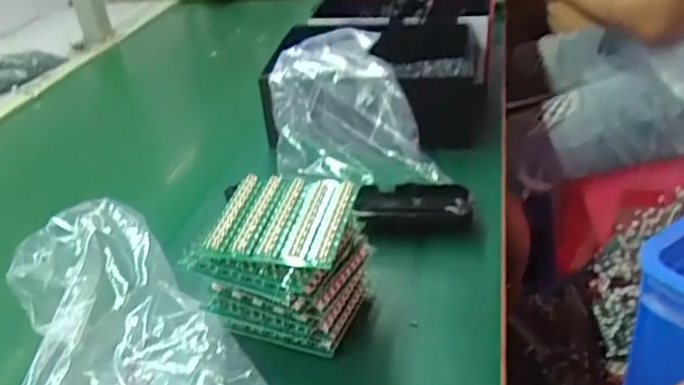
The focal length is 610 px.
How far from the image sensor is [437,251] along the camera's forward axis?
52.4 cm

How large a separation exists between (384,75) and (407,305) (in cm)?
27.0

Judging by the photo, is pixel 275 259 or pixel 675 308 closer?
pixel 275 259

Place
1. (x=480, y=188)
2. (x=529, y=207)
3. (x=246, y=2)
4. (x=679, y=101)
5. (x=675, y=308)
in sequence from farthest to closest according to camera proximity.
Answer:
(x=246, y=2) > (x=529, y=207) > (x=679, y=101) > (x=480, y=188) > (x=675, y=308)

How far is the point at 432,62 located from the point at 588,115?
47.8 cm

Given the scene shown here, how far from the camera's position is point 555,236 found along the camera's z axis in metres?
1.35

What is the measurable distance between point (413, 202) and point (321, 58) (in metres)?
0.20

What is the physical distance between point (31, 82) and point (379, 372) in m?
0.89

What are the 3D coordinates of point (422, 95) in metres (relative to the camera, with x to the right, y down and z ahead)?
(0.102, -0.122, 0.772)

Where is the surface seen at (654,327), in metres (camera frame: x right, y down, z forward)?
(0.296, 0.127, 0.570)

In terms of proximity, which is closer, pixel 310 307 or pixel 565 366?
pixel 310 307

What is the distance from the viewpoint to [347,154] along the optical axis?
2.028 feet

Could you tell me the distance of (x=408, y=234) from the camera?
538mm

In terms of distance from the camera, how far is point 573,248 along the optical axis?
136.6 cm

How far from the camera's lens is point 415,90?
0.76 meters

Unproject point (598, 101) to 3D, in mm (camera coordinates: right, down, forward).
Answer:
(455, -162, 1081)

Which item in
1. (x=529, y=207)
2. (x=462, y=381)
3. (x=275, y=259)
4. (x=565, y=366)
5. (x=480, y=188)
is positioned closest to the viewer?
(x=275, y=259)

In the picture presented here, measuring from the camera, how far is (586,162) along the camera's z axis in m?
1.14

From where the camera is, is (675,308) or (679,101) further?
(679,101)

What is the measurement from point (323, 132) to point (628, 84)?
71.3 centimetres

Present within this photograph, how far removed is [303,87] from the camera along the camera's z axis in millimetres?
661

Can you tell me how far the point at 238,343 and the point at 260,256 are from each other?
0.09 metres

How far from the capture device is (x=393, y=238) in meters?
0.54
